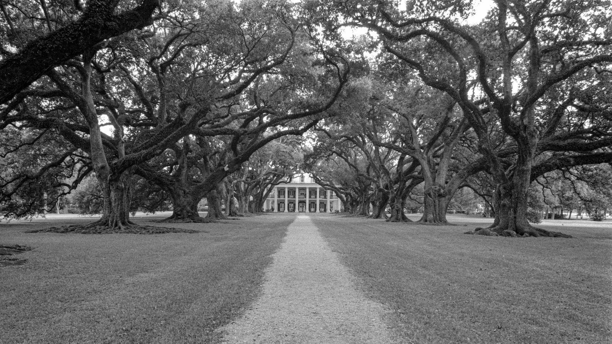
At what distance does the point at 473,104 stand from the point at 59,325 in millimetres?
14995

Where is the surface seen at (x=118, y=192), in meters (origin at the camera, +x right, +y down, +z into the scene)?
(-8.76, 0.94, 15.23)

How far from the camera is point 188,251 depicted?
9.34 m

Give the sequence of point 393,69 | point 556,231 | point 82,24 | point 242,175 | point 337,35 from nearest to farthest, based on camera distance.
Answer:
1. point 82,24
2. point 337,35
3. point 393,69
4. point 556,231
5. point 242,175

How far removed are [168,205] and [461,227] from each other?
3392 cm

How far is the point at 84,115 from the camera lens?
1416cm

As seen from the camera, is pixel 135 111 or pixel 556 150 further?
pixel 135 111

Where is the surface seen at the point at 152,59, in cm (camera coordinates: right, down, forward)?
(-712, -521, 1512)

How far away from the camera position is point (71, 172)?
70.0 ft

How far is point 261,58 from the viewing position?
15.1 m

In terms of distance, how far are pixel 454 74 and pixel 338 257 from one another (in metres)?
11.2

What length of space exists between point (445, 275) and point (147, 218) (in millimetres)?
29533

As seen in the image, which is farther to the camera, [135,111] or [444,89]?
[135,111]

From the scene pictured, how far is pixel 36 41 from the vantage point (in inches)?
190

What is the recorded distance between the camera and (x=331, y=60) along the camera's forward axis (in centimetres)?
1398

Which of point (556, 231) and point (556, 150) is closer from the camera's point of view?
point (556, 150)

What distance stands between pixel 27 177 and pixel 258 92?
48.5 feet

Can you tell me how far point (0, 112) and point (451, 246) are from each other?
2044cm

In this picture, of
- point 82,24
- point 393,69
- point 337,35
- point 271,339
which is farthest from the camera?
point 393,69

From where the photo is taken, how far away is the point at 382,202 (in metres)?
34.1

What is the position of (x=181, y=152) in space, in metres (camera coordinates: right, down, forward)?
(-8.69, -1.38, 22.83)

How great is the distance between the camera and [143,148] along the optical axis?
54.1 ft

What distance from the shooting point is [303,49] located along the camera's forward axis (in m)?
16.1
